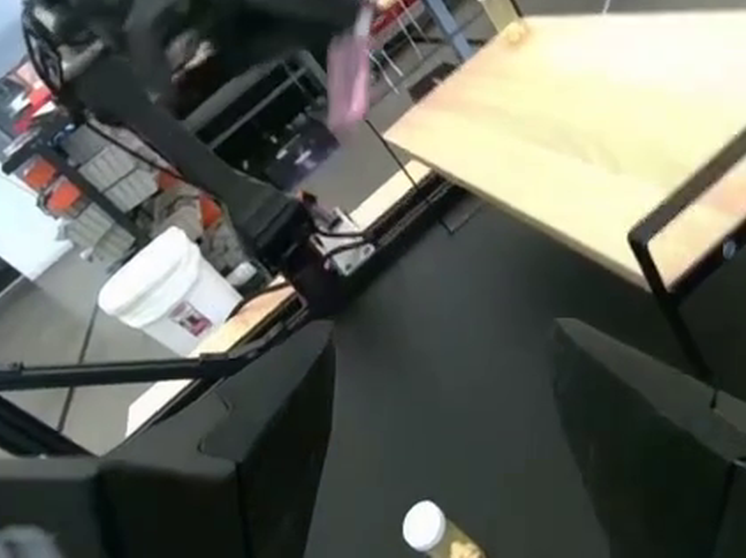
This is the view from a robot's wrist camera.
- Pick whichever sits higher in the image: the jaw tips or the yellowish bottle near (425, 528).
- the jaw tips
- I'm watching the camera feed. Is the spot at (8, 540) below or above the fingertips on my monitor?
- below
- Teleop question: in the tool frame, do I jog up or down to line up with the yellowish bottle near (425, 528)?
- down
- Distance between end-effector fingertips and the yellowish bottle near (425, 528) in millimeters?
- 273 millimeters
